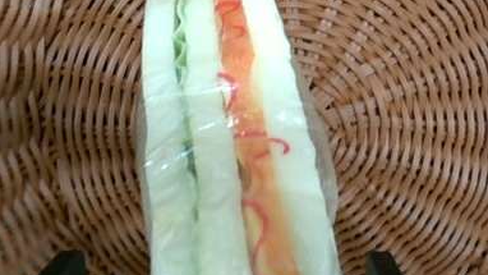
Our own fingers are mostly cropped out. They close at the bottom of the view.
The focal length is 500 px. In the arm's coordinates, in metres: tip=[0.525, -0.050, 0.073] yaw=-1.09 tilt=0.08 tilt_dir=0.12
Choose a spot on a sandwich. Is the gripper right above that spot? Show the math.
Sandwich: at (238, 214)
Where the gripper would land: (229, 262)
Gap right in the image ~ 0.004 m
Gap up in the image ~ 0.026 m
Image right, in the arm's axes = (cos(yaw), sin(yaw)) = (cos(-1.09), sin(-1.09)) = (0.462, -0.887)
Image up, in the arm's axes = (-sin(yaw), cos(yaw)) = (0.887, 0.462)
Move = gap right * image right + gap up * image up = 0.004 * (0.462, -0.887) + 0.026 * (0.887, 0.462) = (0.025, 0.008) m
Goal = tip + move = (0.525, -0.050) + (0.025, 0.008) = (0.550, -0.042) m
Distance to move = sqrt(0.025**2 + 0.008**2) = 0.026 m
Lined up (within 0.02 m)? 0.026 >= 0.02, so no
